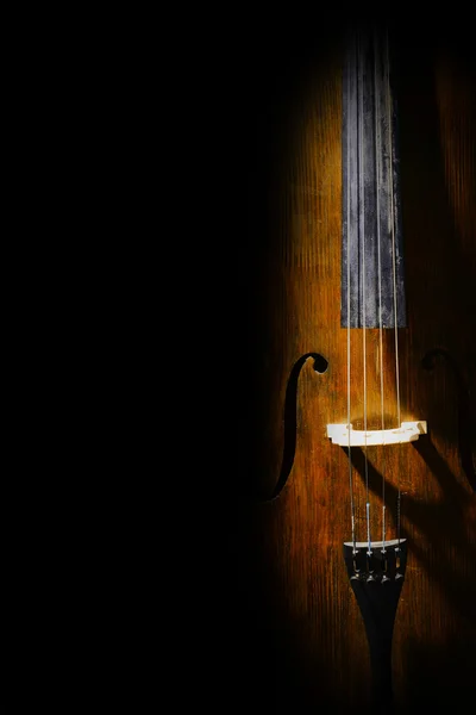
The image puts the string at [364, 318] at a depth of 94.3 cm.
